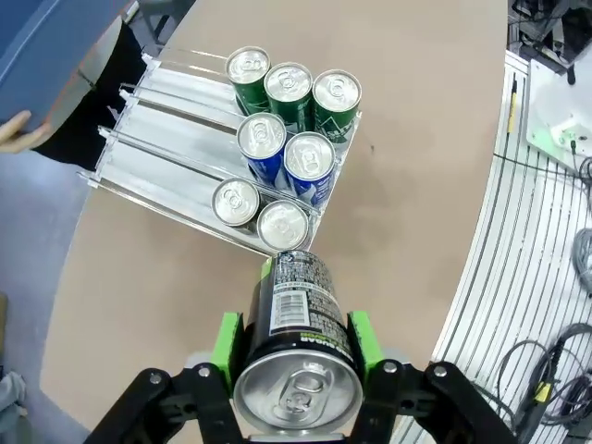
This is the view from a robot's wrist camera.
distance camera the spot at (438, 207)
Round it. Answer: 45 centimetres
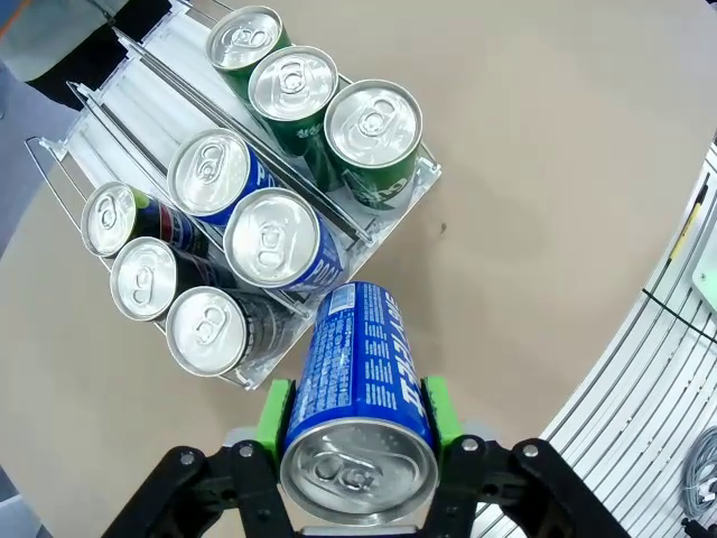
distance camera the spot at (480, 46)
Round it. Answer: 35 centimetres
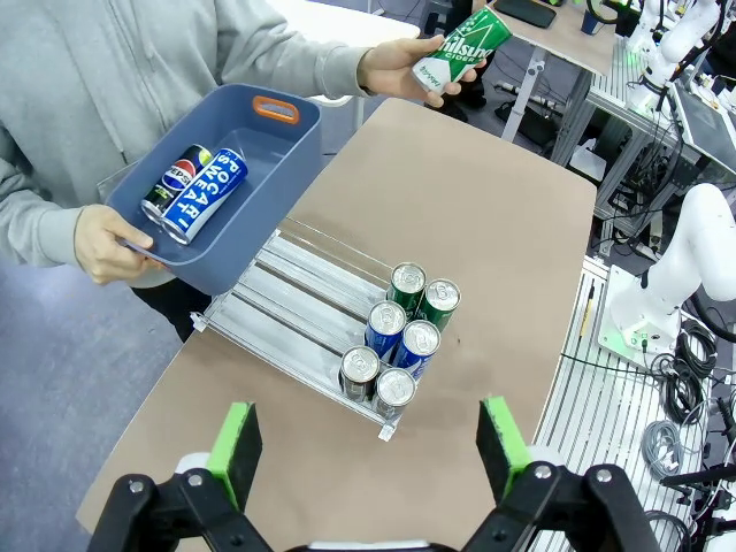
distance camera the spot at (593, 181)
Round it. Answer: 187 centimetres
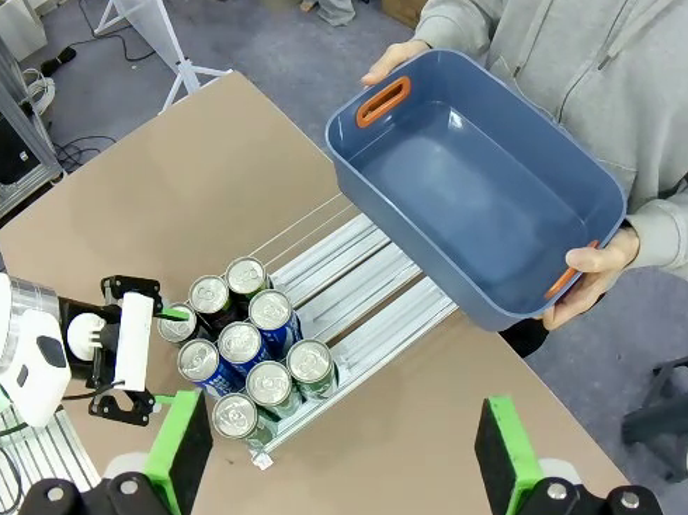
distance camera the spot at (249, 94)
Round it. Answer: 94 centimetres
